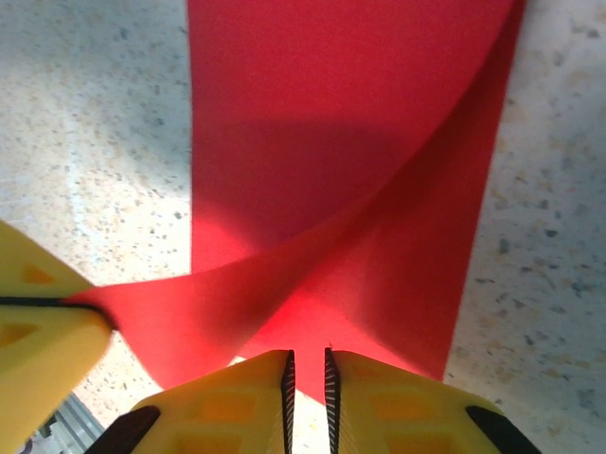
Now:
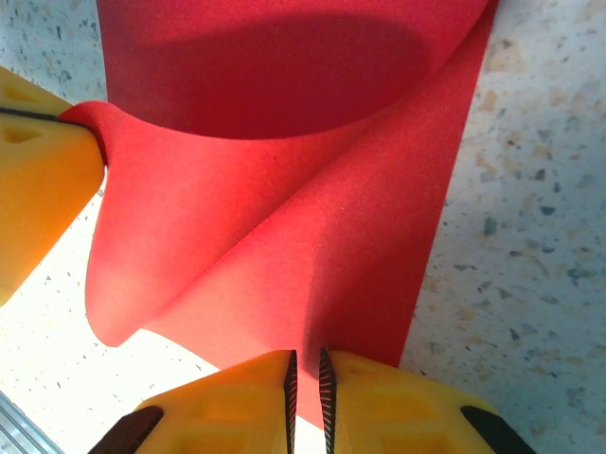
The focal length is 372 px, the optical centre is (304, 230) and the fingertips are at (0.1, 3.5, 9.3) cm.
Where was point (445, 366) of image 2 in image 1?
[470, 369]
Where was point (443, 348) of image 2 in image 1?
[468, 352]
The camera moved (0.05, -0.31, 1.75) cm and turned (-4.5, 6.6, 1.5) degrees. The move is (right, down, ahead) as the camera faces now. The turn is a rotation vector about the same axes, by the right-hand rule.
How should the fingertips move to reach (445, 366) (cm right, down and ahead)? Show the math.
In image 1: (470, 369)
Lens distortion: small
With the camera's turn undone = (470, 369) rotated by (4.5, -6.6, -1.5) degrees = (420, 328)
Shift in y = 328 − 366 = -38 px
Pixels from centre = 328 − 230 = 98 px
Depth = (focal length × move down − pixels from centre × move ahead) / shift = (372 × (-0.31) − 98 × 1.75) / (-38) = (-115.32 − 171.5) / (-38) = -286.82 / (-38) = 7.5 cm
Right of the camera = (x − centre x) × depth / focal length = (445 − 304) × 7.5 / 372 = 2.8 cm
Down from the camera = (y − centre y) × depth / focal length = (366 − 230) × 7.5 / 372 = 2.7 cm
From the fingertips = (right, down, depth) − fingertips = (2.8, 2.7, 7.5) − (0.1, 3.5, 9.3) = (2.7, -0.8, -1.8) cm
Between the fingers? maybe
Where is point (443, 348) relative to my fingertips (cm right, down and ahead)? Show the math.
In image 1: (468, 352)
Lens distortion: small
With the camera's turn undone = (468, 352) rotated by (4.5, -6.6, -1.5) degrees = (419, 313)
Shift in y = 313 − 348 = -35 px
Pixels from centre = 313 − 230 = 83 px
Depth = (focal length × move down − pixels from centre × move ahead) / shift = (372 × (-0.31) − 83 × 1.75) / (-35) = (-115.32 − 145.25) / (-35) = -260.57 / (-35) = 7.4 cm
Right of the camera = (x − centre x) × depth / focal length = (443 − 304) × 7.4 / 372 = 2.8 cm
Down from the camera = (y − centre y) × depth / focal length = (348 − 230) × 7.4 / 372 = 2.3 cm
From the fingertips = (right, down, depth) − fingertips = (2.8, 2.3, 7.4) − (0.1, 3.5, 9.3) = (2.7, -1.2, -1.9) cm
Between the fingers? maybe
